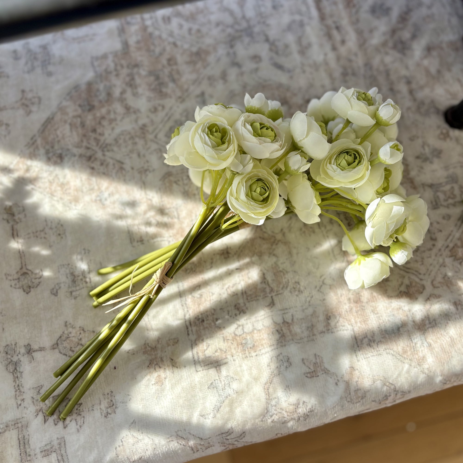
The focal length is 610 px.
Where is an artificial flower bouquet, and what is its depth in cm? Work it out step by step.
Location: (265, 189)
Edge pixels: (40, 398), (399, 117)
Apparent span = √((399 − 40)² + (398 − 117)²) = 456 px
Actual span ≈ 31.7 cm
Distance = focal length × actual span / apparent span = 610 × 31.7 / 456 = 42.4 cm
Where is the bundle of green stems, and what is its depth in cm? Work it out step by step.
Location: (144, 269)
Edge pixels: (40, 398), (320, 185)
Apparent span = √((320 − 40)² + (398 − 185)²) = 352 px
Actual span ≈ 26.1 cm
Distance = focal length × actual span / apparent span = 610 × 26.1 / 352 = 45.2 cm
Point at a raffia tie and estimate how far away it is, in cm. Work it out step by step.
Location: (147, 289)
Edge pixels: (106, 311), (171, 265)
Apparent span = √((171 − 106)² + (311 − 265)²) = 80 px
Actual span ≈ 5.8 cm
Distance = focal length × actual span / apparent span = 610 × 5.8 / 80 = 44.2 cm
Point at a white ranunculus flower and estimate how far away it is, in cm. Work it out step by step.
Location: (202, 145)
Edge pixels: (164, 154), (235, 138)
Apparent span = √((235 − 164)² + (154 − 138)²) = 73 px
Actual span ≈ 4.8 cm
Distance = focal length × actual span / apparent span = 610 × 4.8 / 73 = 40.1 cm
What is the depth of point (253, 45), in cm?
57.4
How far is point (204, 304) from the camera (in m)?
0.489
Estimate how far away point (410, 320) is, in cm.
48.6
